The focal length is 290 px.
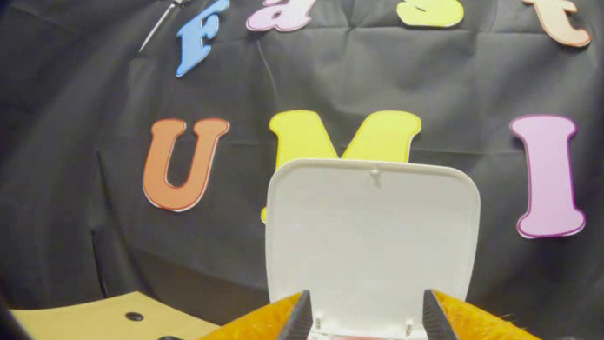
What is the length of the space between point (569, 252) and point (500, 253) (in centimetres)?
18.4

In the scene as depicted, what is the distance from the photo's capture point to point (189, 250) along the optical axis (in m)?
0.71

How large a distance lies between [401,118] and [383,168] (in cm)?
40.6

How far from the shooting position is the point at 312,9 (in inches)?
28.69

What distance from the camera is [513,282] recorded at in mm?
415

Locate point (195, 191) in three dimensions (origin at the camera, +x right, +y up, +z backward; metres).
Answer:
(-0.300, -0.065, -0.730)

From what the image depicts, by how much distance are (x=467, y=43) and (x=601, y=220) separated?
24.02 inches

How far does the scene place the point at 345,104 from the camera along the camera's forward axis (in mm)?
624

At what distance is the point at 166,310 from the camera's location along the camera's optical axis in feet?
2.33

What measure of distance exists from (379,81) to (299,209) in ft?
1.63

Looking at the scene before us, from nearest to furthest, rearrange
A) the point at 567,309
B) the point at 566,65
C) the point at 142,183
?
1. the point at 567,309
2. the point at 566,65
3. the point at 142,183

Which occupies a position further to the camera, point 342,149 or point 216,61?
point 216,61

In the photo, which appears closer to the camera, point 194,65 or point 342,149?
point 342,149

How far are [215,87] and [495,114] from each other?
2.500 ft

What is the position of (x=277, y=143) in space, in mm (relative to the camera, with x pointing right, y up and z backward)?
(-60, 72, -667)

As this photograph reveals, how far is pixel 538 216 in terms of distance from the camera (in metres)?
0.40

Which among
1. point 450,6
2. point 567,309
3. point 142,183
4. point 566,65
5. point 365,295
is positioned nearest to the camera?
point 365,295

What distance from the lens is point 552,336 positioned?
345mm

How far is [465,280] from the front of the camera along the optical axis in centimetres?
19.8

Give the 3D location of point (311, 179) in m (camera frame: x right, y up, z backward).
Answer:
(0.008, -0.009, -0.245)

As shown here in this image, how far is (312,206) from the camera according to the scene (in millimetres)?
242

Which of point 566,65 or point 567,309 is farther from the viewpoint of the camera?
point 566,65

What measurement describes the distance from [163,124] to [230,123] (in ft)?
0.93
